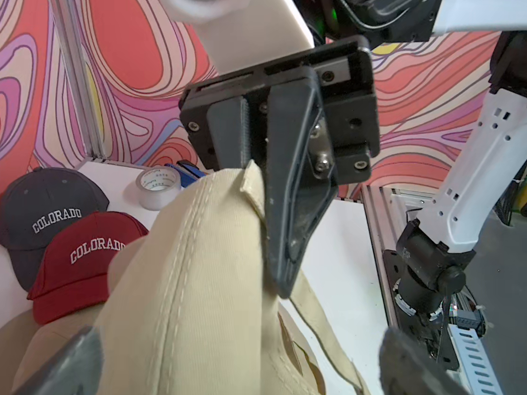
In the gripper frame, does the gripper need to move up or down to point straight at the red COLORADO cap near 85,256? down
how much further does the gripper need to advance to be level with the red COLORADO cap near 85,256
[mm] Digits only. 299
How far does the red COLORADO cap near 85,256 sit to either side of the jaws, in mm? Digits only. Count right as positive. -223
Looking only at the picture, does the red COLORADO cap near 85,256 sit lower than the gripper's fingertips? no
